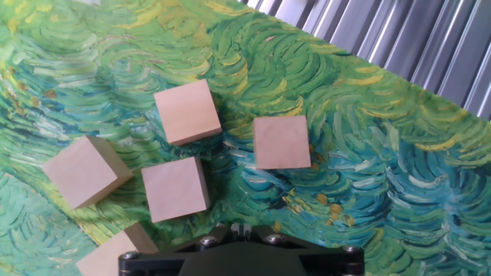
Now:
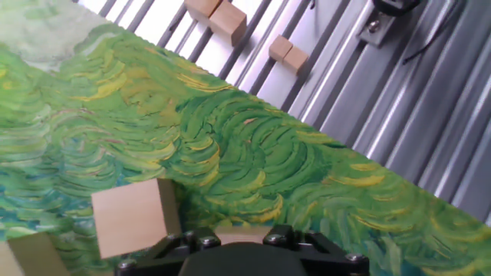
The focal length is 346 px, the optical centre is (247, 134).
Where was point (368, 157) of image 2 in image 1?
[370, 61]
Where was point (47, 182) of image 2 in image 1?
[103, 97]
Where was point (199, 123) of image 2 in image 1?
[228, 43]
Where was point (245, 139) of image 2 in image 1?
[267, 54]
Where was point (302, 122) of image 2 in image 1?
[314, 36]
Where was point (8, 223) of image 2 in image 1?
[71, 134]
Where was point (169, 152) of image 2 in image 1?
[204, 68]
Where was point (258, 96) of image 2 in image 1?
[276, 17]
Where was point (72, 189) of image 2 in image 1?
[125, 103]
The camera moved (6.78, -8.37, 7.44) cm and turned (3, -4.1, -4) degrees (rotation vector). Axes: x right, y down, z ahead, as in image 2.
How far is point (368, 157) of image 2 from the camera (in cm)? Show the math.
Match in image 1: (370, 61)
Lens distortion: small
Corrected for the turn = (370, 61) rotated by (-3, 4.1, 4) degrees = (402, 88)
Parallax in y = 88 - 157 = -69 px
Pixels from centre = 88 - 134 = -46 px
Depth = (focal length * move down - pixels from centre * move ahead) / parallax = (346 * (-8.37) - (-46) * 7.44) / (-69) = (-2896.02 - (-342.24)) / (-69) = -2553.78 / (-69) = 37.0 cm
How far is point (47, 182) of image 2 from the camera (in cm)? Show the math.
Match in image 1: (103, 97)
Lens distortion: small
Corrected for the turn = (103, 97) rotated by (-3, 4.1, 4) degrees = (134, 107)
Parallax in x = 134 - 47 = 87 px
Pixels from centre = 134 - 247 = -113 px
Depth = (focal length * move right - pixels from centre * move ahead) / parallax = (346 * 6.78 - (-113) * 7.44) / 87 = (2345.88 - (-840.72)) / 87 = 3186.6 / 87 = 36.6 cm
